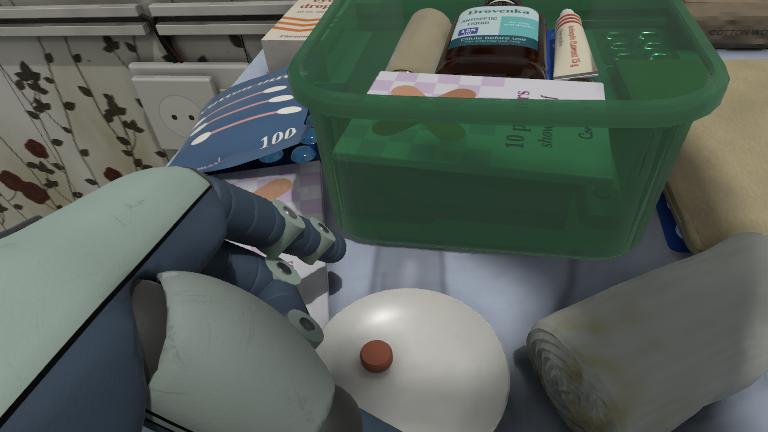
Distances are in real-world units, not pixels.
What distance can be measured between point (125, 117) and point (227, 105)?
314 mm

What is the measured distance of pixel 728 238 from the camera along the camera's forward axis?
178mm

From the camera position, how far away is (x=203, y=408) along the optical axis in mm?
74

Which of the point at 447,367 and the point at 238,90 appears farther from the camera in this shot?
the point at 238,90

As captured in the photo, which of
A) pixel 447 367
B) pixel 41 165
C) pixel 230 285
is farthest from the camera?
pixel 41 165

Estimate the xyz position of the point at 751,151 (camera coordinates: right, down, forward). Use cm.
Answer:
(17.4, -3.1, 23.4)

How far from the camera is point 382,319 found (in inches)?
7.39

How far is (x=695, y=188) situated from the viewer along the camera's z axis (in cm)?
21.7

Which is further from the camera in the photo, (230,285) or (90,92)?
(90,92)

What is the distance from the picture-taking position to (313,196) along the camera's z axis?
244mm

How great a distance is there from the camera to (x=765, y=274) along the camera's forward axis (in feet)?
0.502

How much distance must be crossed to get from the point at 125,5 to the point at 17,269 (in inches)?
18.36

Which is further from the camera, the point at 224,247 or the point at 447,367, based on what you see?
the point at 447,367

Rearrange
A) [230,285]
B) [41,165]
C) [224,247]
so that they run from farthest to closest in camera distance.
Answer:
1. [41,165]
2. [224,247]
3. [230,285]

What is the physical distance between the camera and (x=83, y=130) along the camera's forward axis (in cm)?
56.2

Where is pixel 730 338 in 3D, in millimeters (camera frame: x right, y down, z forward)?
(100, 35, 143)

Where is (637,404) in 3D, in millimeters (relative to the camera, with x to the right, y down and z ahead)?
(68, 51, 133)

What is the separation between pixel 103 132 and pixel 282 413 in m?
0.579

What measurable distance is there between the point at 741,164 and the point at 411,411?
0.624 feet

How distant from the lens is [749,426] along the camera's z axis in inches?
5.99

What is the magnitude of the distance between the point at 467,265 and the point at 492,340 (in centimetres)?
4.5

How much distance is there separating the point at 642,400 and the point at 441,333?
6.9 centimetres

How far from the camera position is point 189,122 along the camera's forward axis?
0.505 m
